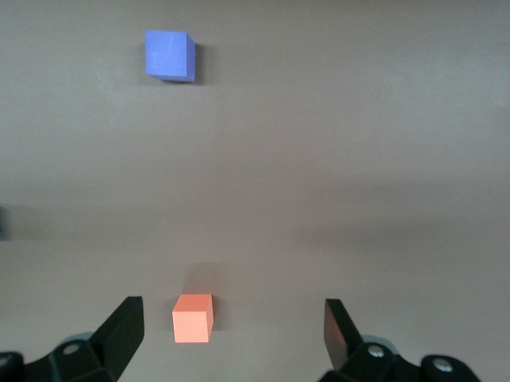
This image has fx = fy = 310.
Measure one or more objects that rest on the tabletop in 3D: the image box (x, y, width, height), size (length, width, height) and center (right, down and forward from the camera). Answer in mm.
- blue cube: [145, 30, 50, 52]; [66, 65, 60]; [-125, -203, 474] mm
- orange cube: [172, 294, 42, 49]; [68, 65, 56]; [-112, 233, 573] mm

